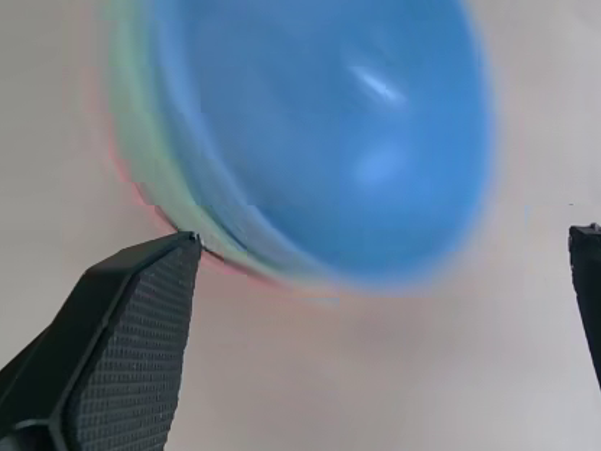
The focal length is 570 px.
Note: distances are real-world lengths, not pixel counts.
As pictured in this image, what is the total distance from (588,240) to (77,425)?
82 millimetres

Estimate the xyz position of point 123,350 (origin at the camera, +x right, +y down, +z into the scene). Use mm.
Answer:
(-22, 15, 72)

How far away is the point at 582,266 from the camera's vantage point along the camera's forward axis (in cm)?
9.7

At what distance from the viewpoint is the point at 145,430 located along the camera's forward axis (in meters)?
0.081

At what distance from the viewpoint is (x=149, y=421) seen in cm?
8.2

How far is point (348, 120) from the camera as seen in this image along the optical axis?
0.808 feet

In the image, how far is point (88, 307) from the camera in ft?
0.238

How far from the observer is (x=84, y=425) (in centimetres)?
6.4

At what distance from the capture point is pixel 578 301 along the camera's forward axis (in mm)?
99

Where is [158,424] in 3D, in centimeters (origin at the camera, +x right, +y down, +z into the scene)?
(-2.0, 2.9, 8.6)

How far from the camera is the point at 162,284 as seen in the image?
0.087 m

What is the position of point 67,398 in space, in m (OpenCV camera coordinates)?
(-0.024, 0.018, 0.062)

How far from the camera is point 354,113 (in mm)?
248
